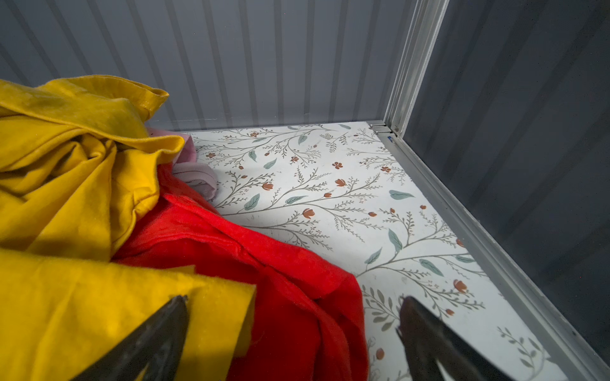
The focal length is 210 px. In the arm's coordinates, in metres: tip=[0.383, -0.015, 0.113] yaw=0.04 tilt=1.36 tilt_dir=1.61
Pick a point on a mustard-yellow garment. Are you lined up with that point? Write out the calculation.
Mustard-yellow garment: pixel (81, 156)
Going straight down, the gripper lands at: (292, 344)
Error right in the image: about -0.148 m
Error up in the image: about 0.086 m
Image right, in the arm's axes = (cos(yaw), sin(yaw)) = (cos(0.04), sin(0.04)) = (0.999, 0.040)
Image up, in the arm's axes = (-sin(yaw), cos(yaw)) = (-0.040, 0.999)
Move = error right * image right + error up * image up = -0.148 * (0.999, 0.040) + 0.086 * (-0.040, 0.999) = (-0.151, 0.080) m
Target = tip + move = (0.383, -0.015) + (-0.151, 0.080) = (0.232, 0.065) m
Distance to move = sqrt((-0.151)^2 + 0.080^2) = 0.171 m
Lined up (within 0.02 m)? 0.171 >= 0.02, so no
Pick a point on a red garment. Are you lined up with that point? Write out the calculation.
Red garment: pixel (308, 331)
Going straight down, the gripper lands at: (292, 344)
Error right in the image: about 0.009 m
Error up in the image: about 0.007 m
Image right, in the arm's axes = (cos(yaw), sin(yaw)) = (cos(0.04), sin(0.04)) = (0.999, 0.040)
Image up, in the arm's axes = (-sin(yaw), cos(yaw)) = (-0.040, 0.999)
Move = error right * image right + error up * image up = 0.009 * (0.999, 0.040) + 0.007 * (-0.040, 0.999) = (0.009, 0.007) m
Target = tip + move = (0.383, -0.015) + (0.009, 0.007) = (0.392, -0.008) m
Distance to move = sqrt(0.009^2 + 0.007^2) = 0.011 m
Lined up (within 0.02 m)? 0.011 < 0.02, so yes
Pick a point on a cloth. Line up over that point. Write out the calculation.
Cloth: pixel (75, 304)
Going straight down, the gripper lands at: (292, 344)
Error right in the image: about -0.090 m
Error up in the image: about -0.002 m
Image right, in the arm's axes = (cos(yaw), sin(yaw)) = (cos(0.04), sin(0.04)) = (0.999, 0.040)
Image up, in the arm's axes = (-sin(yaw), cos(yaw)) = (-0.040, 0.999)
Move = error right * image right + error up * image up = -0.090 * (0.999, 0.040) + (-0.002) * (-0.040, 0.999) = (-0.090, -0.006) m
Target = tip + move = (0.383, -0.015) + (-0.090, -0.006) = (0.293, -0.021) m
Distance to move = sqrt((-0.090)^2 + (-0.006)^2) = 0.090 m
Lined up to begin with (within 0.02 m)? 0.090 >= 0.02, so no
